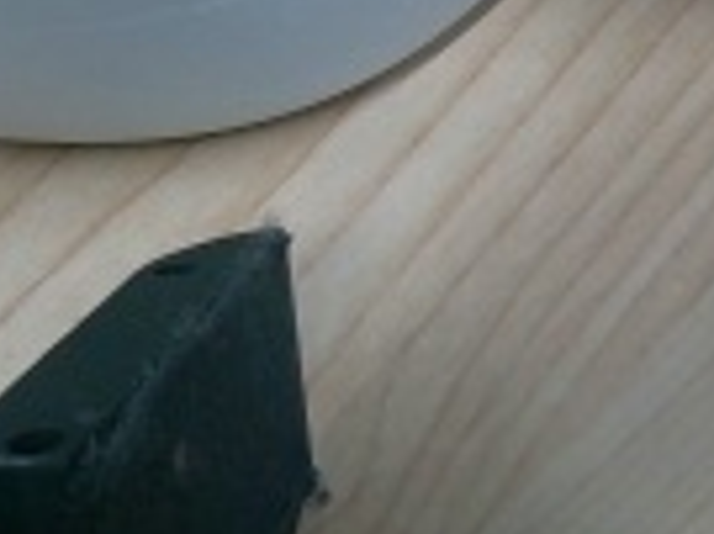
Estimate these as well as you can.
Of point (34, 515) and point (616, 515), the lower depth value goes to point (34, 515).
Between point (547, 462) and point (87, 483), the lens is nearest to point (87, 483).
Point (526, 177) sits 11.5 cm from the camera.
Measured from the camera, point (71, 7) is 10.5 cm away.
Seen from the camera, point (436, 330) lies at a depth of 10.9 cm.
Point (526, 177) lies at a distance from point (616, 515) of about 3.6 cm.
